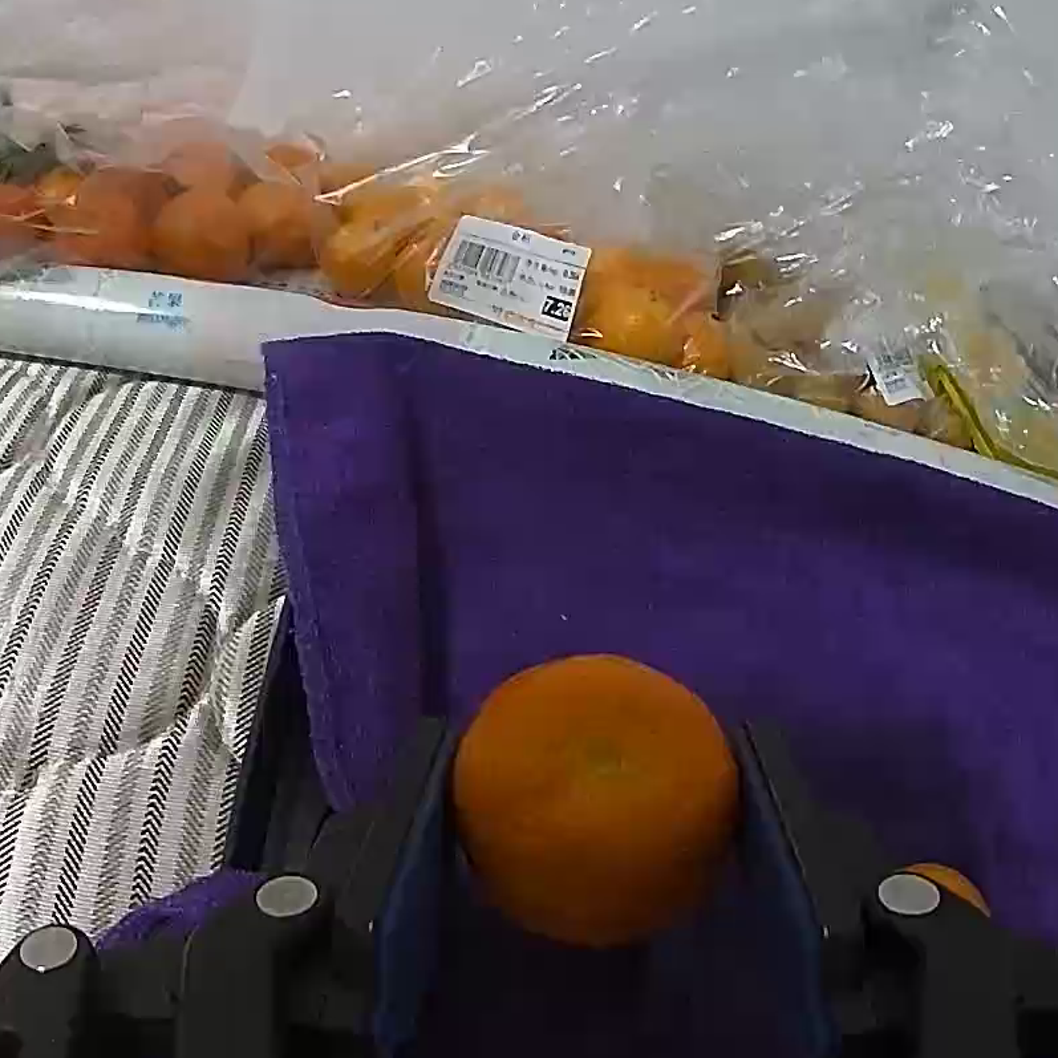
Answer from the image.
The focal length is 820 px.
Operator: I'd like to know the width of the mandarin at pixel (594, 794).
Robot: 3.8 centimetres
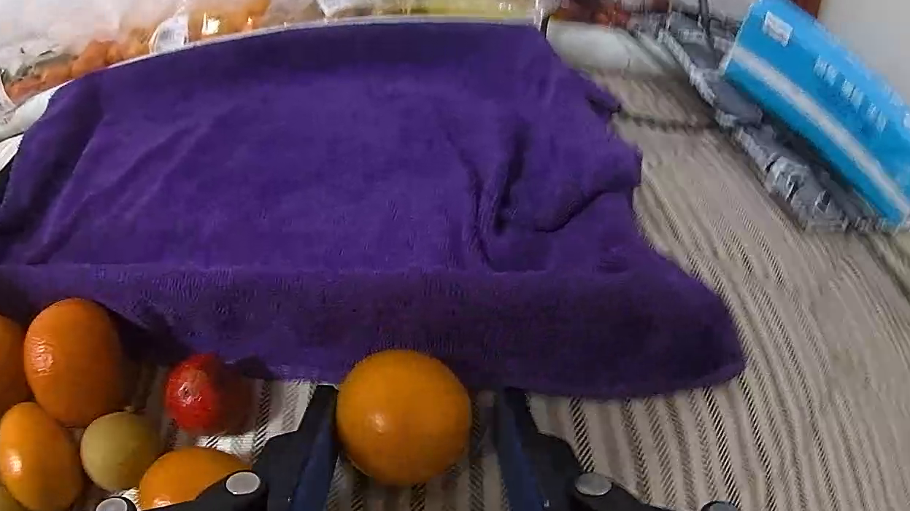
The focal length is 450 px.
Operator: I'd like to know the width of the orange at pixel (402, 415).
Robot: 3.4 centimetres
